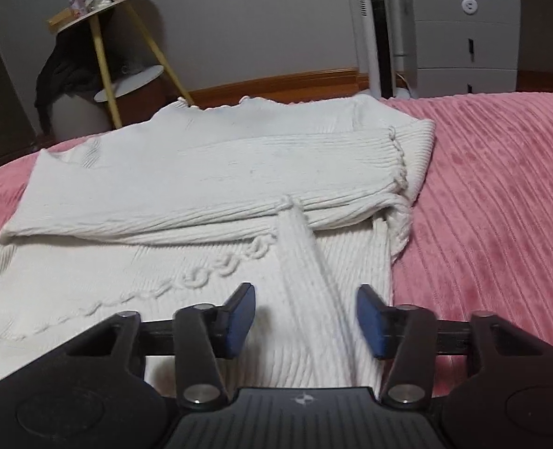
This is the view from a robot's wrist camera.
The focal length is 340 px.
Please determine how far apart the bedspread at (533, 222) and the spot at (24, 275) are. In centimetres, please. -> 38.3 centimetres.
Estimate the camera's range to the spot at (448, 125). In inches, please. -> 10.4 inches.
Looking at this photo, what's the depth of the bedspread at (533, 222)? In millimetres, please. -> 169 millimetres.
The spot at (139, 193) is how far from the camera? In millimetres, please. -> 270 millimetres.
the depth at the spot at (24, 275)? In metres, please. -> 0.239 metres.
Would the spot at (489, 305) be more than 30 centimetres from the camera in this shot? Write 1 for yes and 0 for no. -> 0
